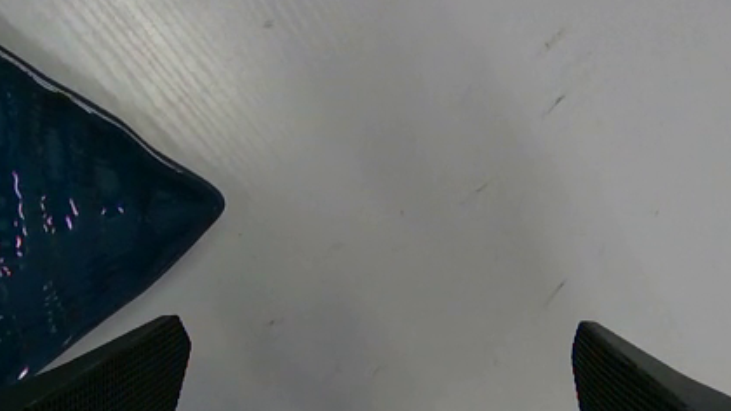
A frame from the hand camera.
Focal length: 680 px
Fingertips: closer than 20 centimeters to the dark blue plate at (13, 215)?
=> Yes
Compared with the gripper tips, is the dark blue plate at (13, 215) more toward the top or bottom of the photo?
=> Top
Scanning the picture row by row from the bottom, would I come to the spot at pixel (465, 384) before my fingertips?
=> Yes
